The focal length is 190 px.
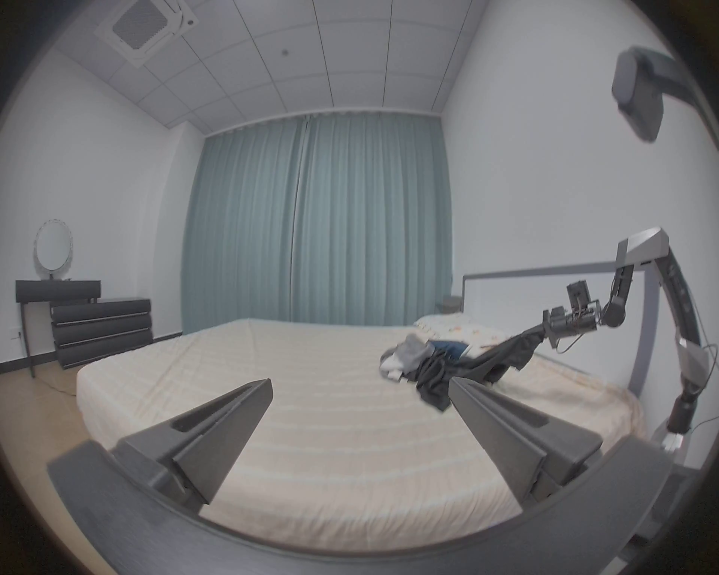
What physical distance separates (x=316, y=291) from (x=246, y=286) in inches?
32.70

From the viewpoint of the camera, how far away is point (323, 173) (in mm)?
1955

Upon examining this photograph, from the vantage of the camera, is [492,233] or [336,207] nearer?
[492,233]

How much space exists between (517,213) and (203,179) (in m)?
3.42

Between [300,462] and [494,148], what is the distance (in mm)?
1915

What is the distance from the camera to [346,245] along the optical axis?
6.443ft

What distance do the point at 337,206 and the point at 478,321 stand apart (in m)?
1.71

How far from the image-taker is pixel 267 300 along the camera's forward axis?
200.1 cm

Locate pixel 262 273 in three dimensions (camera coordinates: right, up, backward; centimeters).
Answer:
(-106.0, 14.4, -199.9)

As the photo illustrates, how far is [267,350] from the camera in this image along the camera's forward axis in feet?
3.03

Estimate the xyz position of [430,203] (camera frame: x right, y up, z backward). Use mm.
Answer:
(773, 904, -1935)

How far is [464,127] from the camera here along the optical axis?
1.40m

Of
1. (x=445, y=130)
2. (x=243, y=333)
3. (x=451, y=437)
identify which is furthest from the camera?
(x=445, y=130)

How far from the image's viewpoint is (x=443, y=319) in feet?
4.57

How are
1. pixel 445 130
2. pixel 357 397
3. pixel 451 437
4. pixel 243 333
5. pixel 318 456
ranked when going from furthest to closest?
pixel 445 130, pixel 243 333, pixel 357 397, pixel 451 437, pixel 318 456

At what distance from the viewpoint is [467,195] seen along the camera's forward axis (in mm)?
1539

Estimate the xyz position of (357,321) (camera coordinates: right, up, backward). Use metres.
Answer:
(-0.012, -0.352, -1.974)

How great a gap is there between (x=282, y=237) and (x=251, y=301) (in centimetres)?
79.6

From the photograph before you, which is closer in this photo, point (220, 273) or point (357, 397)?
point (357, 397)

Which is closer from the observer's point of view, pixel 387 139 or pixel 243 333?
pixel 243 333

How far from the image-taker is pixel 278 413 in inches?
17.59

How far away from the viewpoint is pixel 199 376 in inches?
21.77

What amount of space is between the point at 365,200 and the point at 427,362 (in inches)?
69.22
